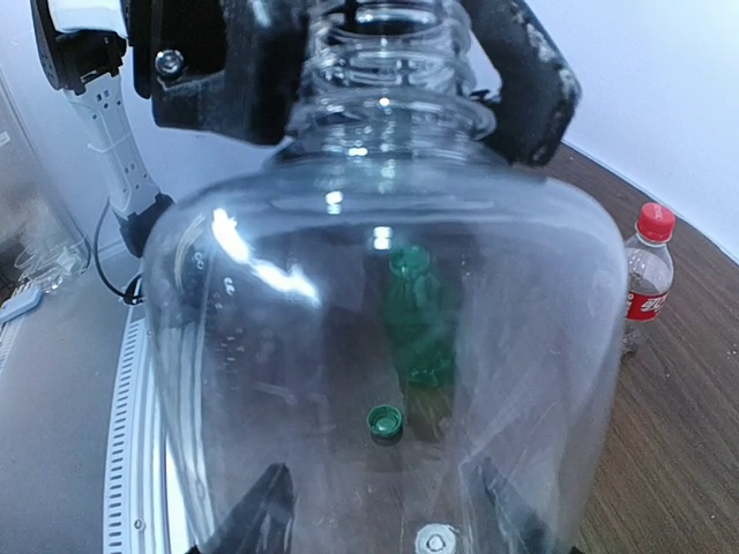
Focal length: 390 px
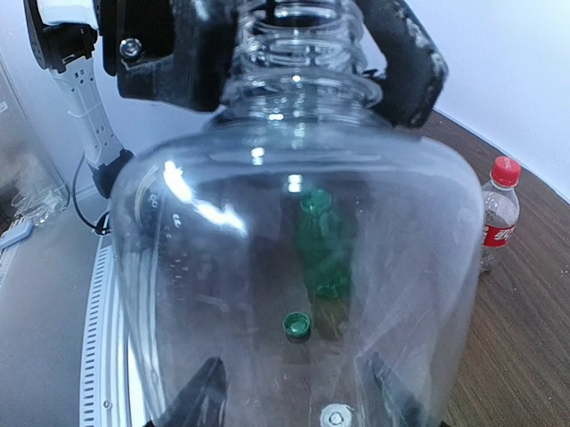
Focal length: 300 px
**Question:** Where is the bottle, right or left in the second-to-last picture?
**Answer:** right

